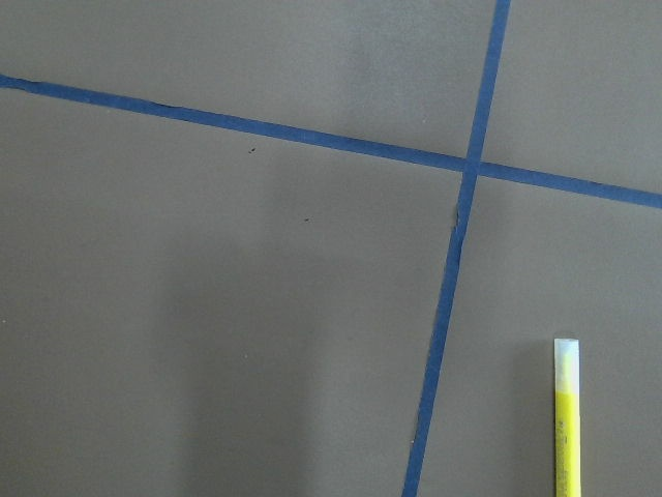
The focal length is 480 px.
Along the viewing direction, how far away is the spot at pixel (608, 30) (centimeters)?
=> 34.8 centimeters
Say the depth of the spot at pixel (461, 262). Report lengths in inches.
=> 13.6 inches
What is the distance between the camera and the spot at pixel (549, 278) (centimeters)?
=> 34.2 centimeters
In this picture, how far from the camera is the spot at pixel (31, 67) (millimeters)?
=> 362 millimeters
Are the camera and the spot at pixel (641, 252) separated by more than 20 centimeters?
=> Yes
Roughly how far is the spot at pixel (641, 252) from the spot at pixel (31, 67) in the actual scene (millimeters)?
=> 471 millimeters
